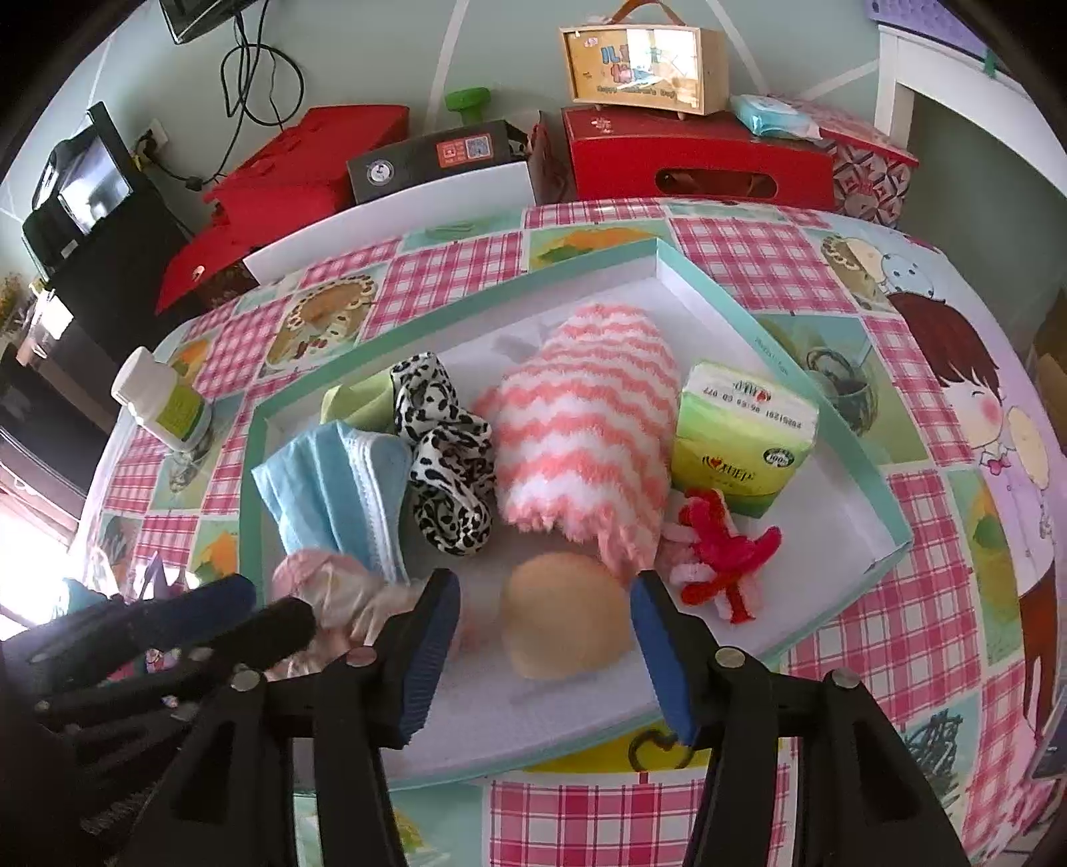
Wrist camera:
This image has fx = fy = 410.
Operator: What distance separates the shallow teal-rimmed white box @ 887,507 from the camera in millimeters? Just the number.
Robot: 130
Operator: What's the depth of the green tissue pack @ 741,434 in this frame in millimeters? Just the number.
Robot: 122
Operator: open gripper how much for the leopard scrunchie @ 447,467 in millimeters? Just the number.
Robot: 32
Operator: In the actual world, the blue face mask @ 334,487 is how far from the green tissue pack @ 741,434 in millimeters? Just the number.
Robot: 155
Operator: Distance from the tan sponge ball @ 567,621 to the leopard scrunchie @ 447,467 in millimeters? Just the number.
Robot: 68
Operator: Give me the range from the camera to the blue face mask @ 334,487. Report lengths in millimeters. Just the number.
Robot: 154
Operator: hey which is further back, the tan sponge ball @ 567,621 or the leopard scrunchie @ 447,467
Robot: leopard scrunchie
